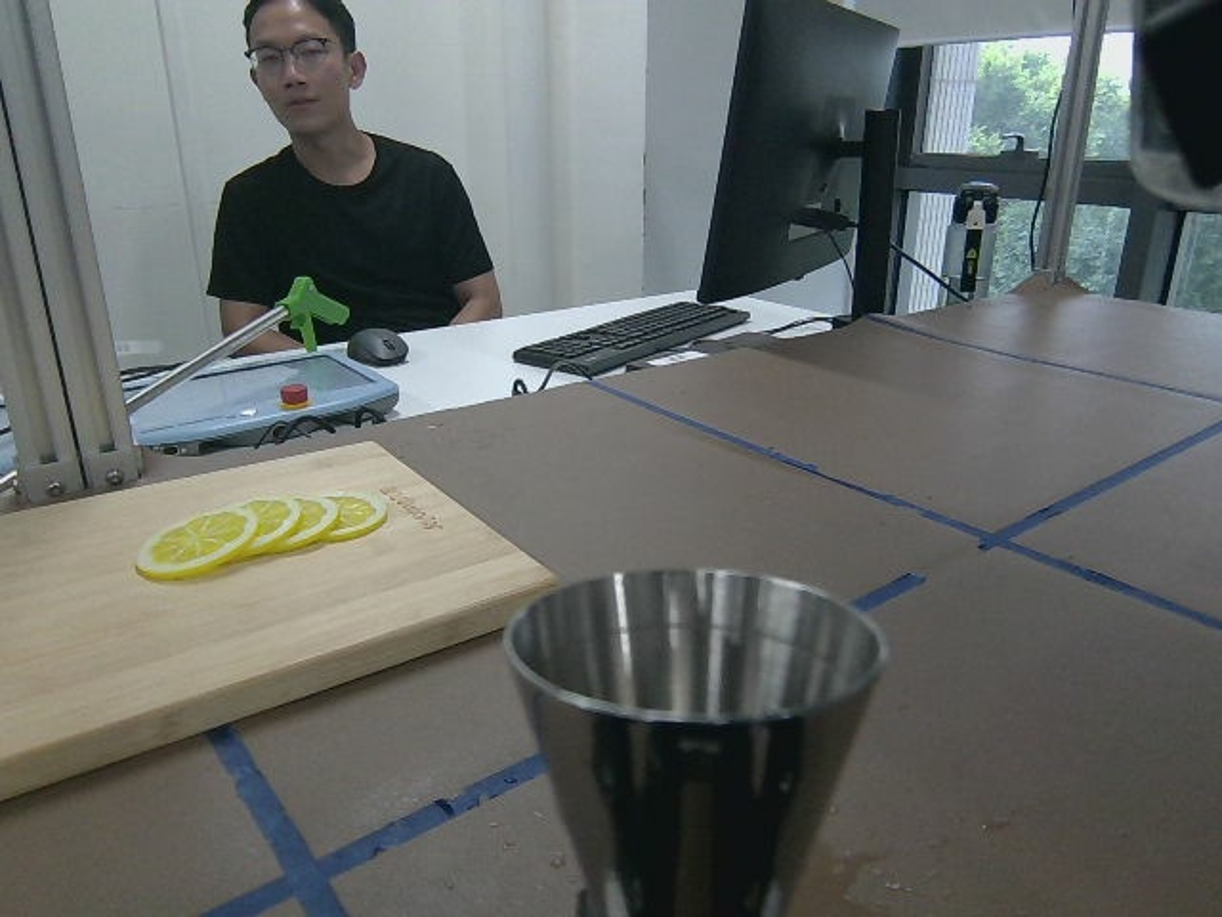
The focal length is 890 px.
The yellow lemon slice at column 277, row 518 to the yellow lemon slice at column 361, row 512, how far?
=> 44mm
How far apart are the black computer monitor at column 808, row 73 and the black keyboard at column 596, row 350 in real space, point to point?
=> 459mm
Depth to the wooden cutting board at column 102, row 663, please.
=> 357mm
